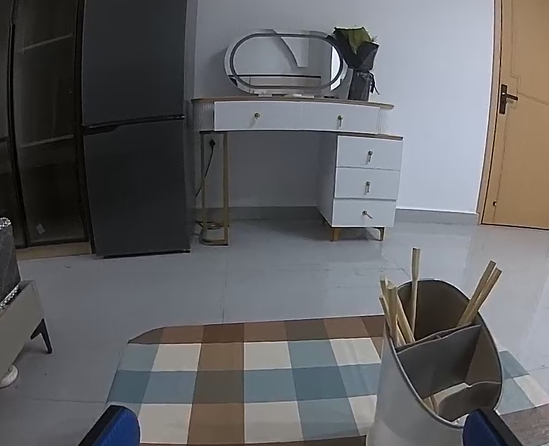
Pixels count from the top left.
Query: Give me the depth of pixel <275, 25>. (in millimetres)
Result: 1958 millimetres
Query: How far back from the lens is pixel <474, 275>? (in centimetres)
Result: 160.4 centimetres
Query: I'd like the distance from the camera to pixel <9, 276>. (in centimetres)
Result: 85.8 centimetres
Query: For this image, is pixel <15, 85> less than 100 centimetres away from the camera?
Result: No
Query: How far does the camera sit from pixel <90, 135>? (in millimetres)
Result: 1545 millimetres
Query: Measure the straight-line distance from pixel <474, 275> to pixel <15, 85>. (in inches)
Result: 94.2 inches
